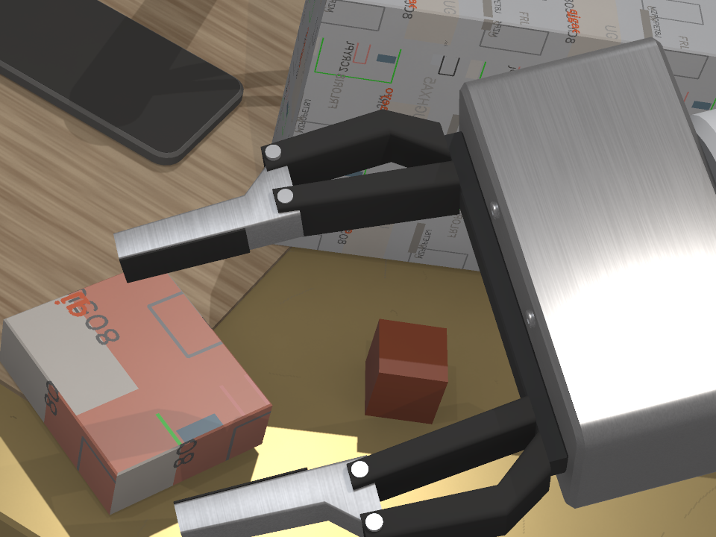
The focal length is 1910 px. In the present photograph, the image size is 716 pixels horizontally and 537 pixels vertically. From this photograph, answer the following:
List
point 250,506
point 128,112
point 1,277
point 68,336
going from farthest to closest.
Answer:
point 128,112 > point 1,277 > point 68,336 > point 250,506

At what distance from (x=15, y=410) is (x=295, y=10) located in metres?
0.305

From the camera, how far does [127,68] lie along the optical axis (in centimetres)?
94.1

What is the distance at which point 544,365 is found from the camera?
510 mm

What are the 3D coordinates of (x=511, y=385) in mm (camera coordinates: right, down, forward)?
(70, 53, 869)

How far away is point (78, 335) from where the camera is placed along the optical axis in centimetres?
79.7

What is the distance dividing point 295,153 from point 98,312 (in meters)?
0.281

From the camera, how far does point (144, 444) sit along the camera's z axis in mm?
767

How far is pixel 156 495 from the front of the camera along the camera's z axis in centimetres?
79.0

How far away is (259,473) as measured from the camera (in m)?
0.808

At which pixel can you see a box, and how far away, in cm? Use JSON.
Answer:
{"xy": [133, 385], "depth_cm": 78.5}

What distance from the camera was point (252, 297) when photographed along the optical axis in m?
0.873

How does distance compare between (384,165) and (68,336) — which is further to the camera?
(384,165)

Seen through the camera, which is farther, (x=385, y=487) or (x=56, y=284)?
(x=56, y=284)

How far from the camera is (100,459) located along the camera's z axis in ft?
2.503

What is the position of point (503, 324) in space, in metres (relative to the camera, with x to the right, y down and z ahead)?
(0.040, 0.015, 0.524)

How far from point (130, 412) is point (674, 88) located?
32.4cm

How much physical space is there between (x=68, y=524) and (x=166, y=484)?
0.043 m
